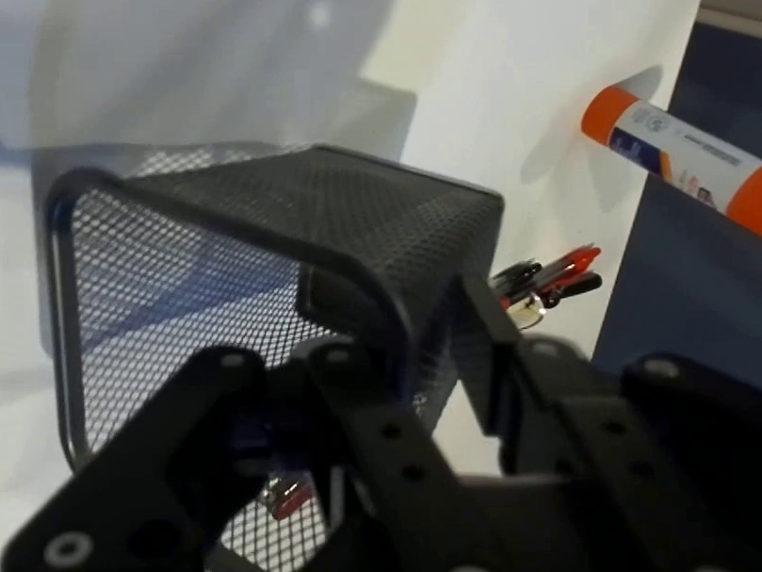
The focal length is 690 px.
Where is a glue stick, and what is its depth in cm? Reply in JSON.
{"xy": [740, 185], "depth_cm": 28.4}
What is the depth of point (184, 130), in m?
0.202
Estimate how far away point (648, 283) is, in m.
0.883
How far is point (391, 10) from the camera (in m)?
0.221
